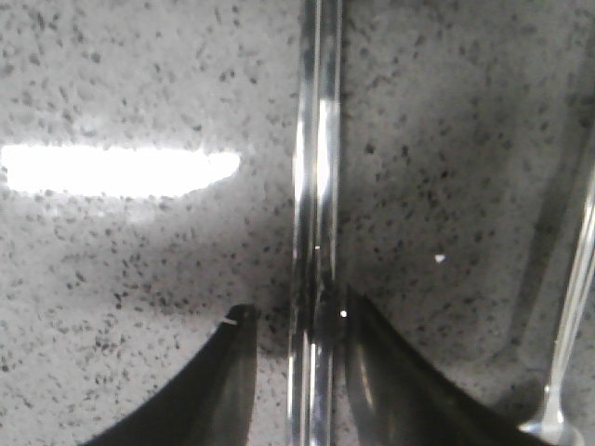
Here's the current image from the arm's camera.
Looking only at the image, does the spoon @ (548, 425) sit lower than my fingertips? Yes
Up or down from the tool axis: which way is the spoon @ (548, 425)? Down
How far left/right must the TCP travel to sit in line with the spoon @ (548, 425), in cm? Right by 7.5cm
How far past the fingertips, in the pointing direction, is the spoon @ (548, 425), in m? 0.012m
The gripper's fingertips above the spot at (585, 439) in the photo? Yes
